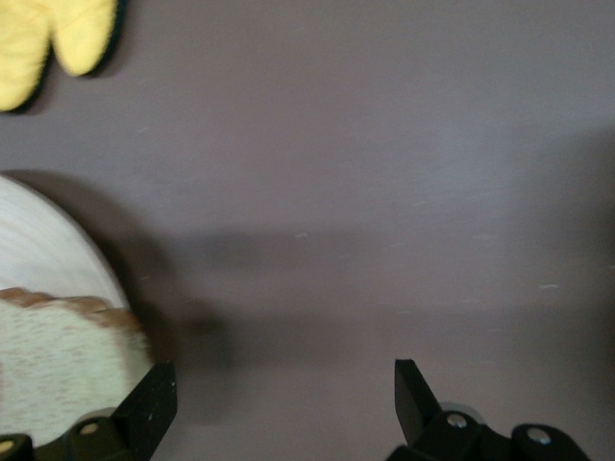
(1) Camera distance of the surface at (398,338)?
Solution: It's roughly 27.4 cm from the lens.
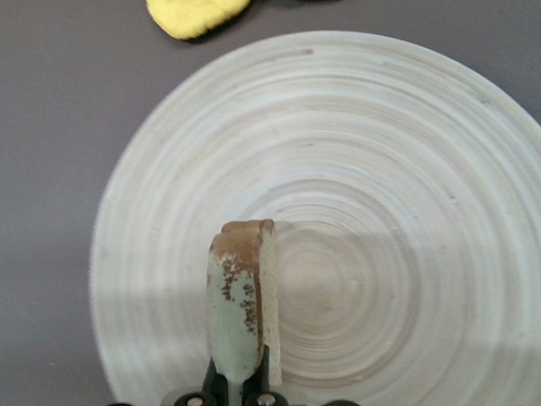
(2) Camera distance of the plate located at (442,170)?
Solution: It's roughly 24.0 cm from the lens.
